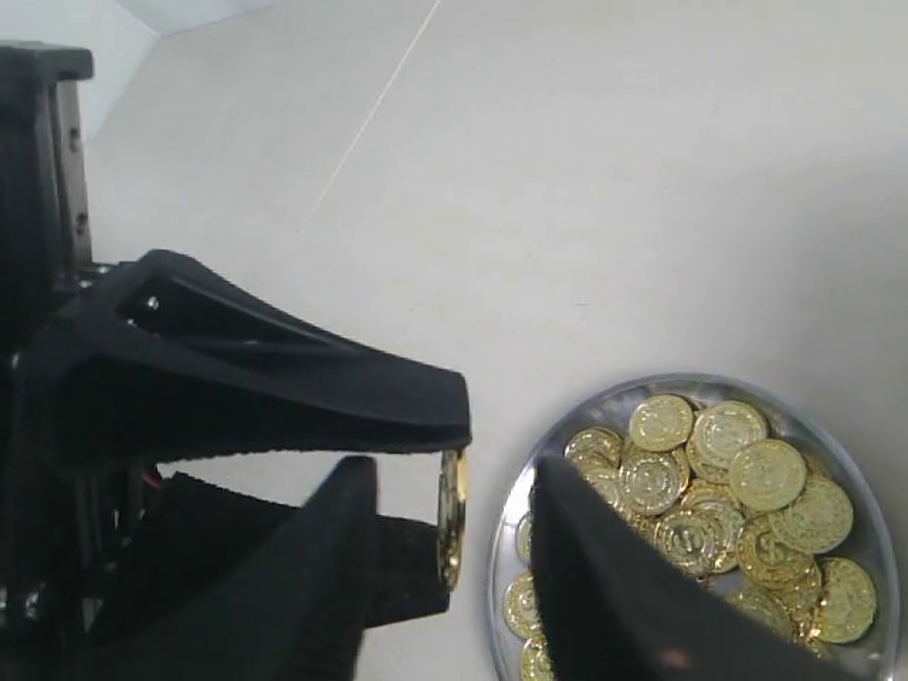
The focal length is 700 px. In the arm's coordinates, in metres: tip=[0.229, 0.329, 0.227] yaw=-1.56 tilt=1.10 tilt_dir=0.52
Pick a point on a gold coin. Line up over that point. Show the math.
Gold coin: at (768, 474)
Spot straight below the gripper: (863, 636)
Error right in the image ≈ -0.022 m
Error up in the image ≈ 0.069 m
Image right, in the arm's axes = (cos(yaw), sin(yaw)) = (cos(-1.56), sin(-1.56)) = (0.011, -1.000)
Image up, in the arm's axes = (-sin(yaw), cos(yaw)) = (1.000, 0.011)
Move = error right * image right + error up * image up = -0.022 * (0.011, -1.000) + 0.069 * (1.000, 0.011) = (0.069, 0.023) m
Target = tip + move = (0.229, 0.329) + (0.069, 0.023) = (0.298, 0.352) m
Distance to move = sqrt(0.069^2 + 0.023^2) = 0.073 m
Already lined up (within 0.02 m)? 0.073 >= 0.02, so no
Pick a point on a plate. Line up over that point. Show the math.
Plate: at (874, 542)
Spot straight below the gripper: (863, 636)
Error right in the image ≈ 0.011 m
Error up in the image ≈ 0.035 m
Image right, in the arm's axes = (cos(yaw), sin(yaw)) = (cos(-1.56), sin(-1.56)) = (0.011, -1.000)
Image up, in the arm's axes = (-sin(yaw), cos(yaw)) = (1.000, 0.011)
Move = error right * image right + error up * image up = 0.011 * (0.011, -1.000) + 0.035 * (1.000, 0.011) = (0.035, -0.011) m
Target = tip + move = (0.229, 0.329) + (0.035, -0.011) = (0.264, 0.318) m
Distance to move = sqrt(0.035^2 + (-0.011)^2) = 0.037 m
Already lined up (within 0.02 m)? 0.037 >= 0.02, so no
